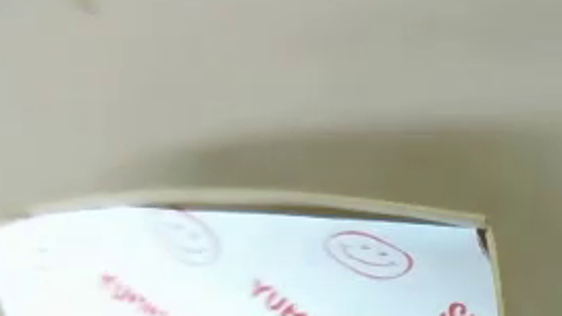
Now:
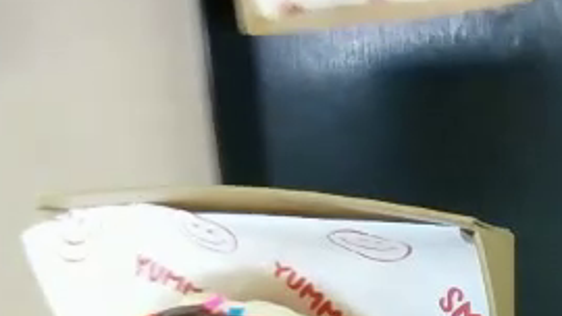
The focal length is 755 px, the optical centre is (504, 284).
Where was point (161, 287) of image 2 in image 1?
moved
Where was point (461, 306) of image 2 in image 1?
moved
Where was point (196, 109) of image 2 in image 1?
out of view
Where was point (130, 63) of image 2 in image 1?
out of view
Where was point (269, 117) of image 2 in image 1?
out of view
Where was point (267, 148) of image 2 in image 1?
out of view
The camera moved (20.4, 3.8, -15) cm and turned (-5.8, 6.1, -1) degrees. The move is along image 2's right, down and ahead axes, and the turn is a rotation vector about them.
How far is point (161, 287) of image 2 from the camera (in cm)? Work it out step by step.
Same point in image 1: it moved, so can't triangulate
Estimated depth ~ 15.7 cm
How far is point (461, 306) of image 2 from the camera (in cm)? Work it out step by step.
Same point in image 1: it moved, so can't triangulate
Estimated depth ~ 14.7 cm
